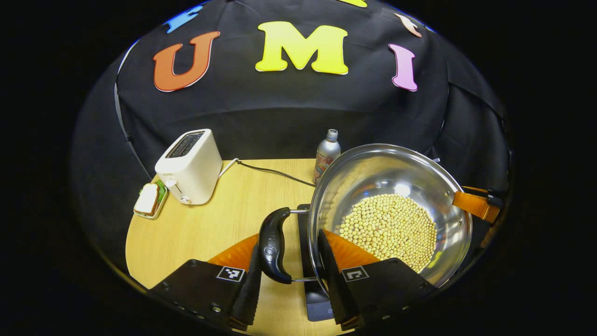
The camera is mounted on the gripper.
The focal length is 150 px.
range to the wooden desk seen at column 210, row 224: 12.4 in.
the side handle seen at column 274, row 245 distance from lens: 4.3 in.
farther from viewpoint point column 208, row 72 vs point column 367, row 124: Point column 367, row 124.
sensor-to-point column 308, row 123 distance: 22.7 in.
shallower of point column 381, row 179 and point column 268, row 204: Point column 381, row 179.
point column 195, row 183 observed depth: 12.1 in.
